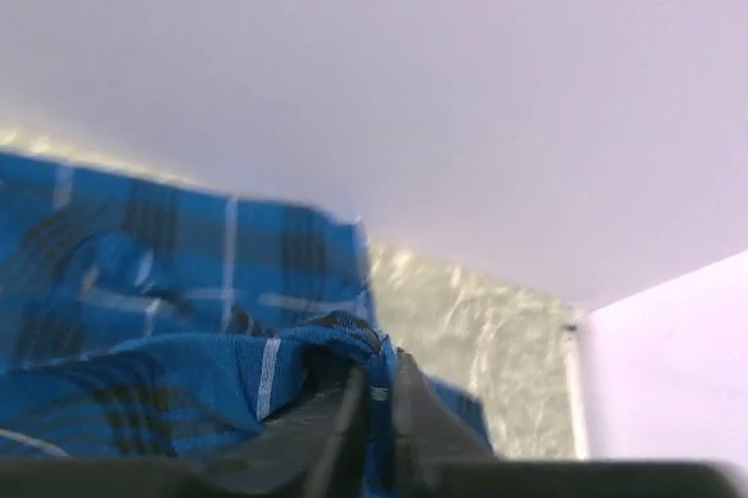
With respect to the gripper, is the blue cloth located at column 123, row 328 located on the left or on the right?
Should be left.
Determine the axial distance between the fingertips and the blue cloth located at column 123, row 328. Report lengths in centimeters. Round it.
Around 14cm forward.
